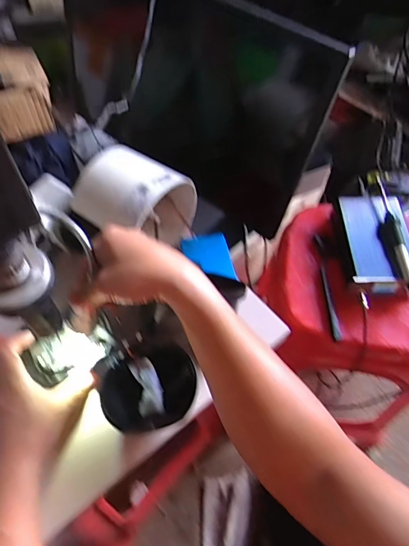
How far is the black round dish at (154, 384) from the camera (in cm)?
43.8
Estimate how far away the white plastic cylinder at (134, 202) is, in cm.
53.0
